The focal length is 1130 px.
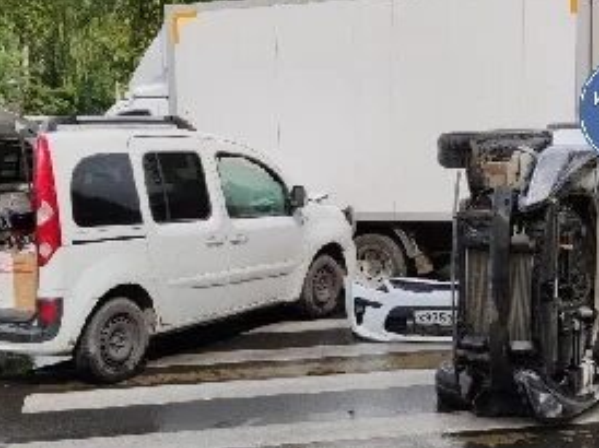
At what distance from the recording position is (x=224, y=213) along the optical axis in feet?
30.8

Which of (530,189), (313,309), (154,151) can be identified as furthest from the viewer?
(313,309)

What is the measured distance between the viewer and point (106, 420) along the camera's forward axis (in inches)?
295

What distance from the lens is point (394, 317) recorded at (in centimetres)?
974

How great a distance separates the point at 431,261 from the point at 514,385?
524 cm

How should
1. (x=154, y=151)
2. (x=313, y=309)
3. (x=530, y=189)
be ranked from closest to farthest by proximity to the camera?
(x=530, y=189), (x=154, y=151), (x=313, y=309)

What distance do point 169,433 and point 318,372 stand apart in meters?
1.89

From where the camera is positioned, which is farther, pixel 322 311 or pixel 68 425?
pixel 322 311

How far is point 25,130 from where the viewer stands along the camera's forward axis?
8099mm

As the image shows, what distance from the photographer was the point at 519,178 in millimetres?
6926

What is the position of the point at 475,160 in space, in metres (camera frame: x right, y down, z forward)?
(1.11, -0.40, 7.17)

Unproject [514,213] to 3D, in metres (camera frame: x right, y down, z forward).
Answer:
(1.26, -0.06, 6.65)

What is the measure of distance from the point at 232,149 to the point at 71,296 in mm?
2259

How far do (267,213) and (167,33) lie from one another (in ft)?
11.9

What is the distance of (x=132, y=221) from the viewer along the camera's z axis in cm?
847

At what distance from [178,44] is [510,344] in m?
7.02

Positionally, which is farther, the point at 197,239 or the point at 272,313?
the point at 272,313

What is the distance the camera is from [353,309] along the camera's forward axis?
997 cm

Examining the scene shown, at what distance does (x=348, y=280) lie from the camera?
10.3 metres

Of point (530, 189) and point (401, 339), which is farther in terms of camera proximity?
point (401, 339)

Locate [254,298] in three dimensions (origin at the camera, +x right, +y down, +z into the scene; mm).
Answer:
(-393, 652, 9867)

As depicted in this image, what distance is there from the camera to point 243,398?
803 cm

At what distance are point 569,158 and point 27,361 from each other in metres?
4.84
